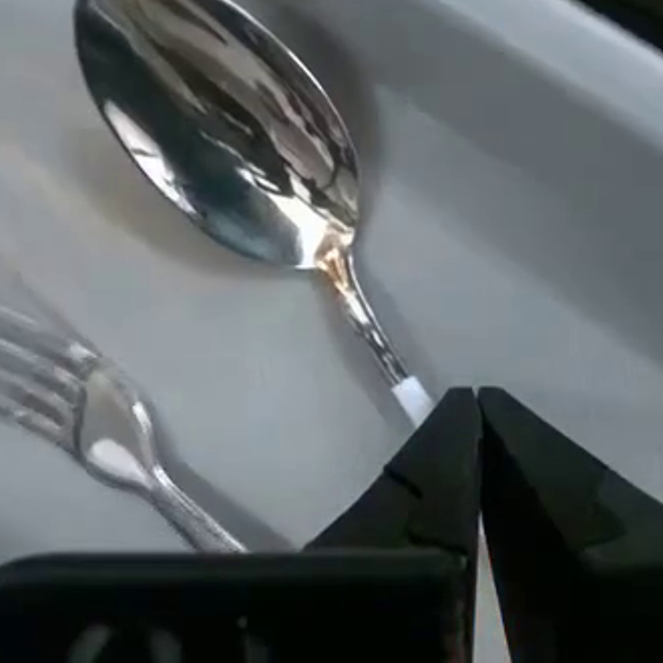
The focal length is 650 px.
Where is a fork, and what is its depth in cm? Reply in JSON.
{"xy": [29, 382], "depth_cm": 13.8}
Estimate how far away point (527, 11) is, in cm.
8.2
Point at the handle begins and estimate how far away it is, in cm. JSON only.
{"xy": [408, 400], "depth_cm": 11.5}
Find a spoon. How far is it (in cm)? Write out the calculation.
Position in the image: (217, 111)
Edge pixels: (202, 227), (325, 91)
Size in pixels = √((325 - 202)² + (227 - 91)²) = 183 px
Physical size ≈ 3.1 cm
Depth = focal length × physical size / size in pixels = 650 × 3.1 / 183 = 11.0 cm
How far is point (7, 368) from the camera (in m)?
0.139
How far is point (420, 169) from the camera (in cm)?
10.9
